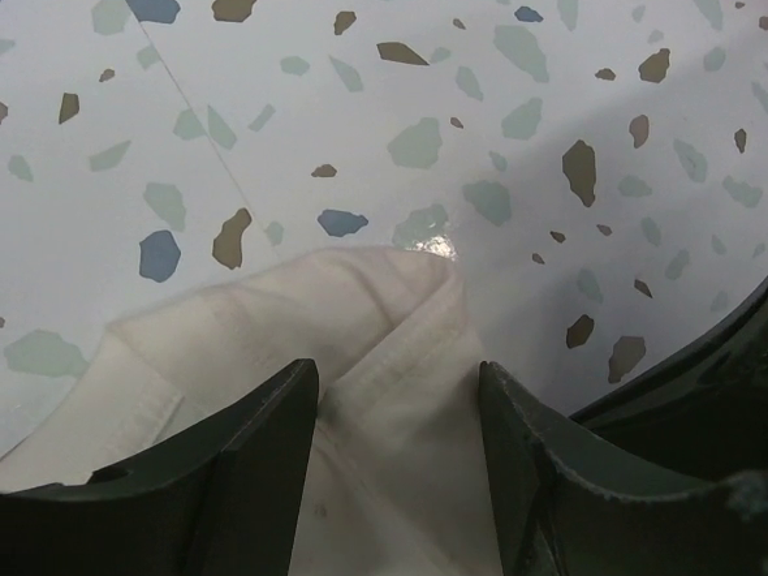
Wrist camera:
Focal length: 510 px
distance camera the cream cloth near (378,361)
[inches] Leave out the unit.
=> 5.7
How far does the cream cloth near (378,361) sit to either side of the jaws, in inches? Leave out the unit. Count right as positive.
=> -0.2
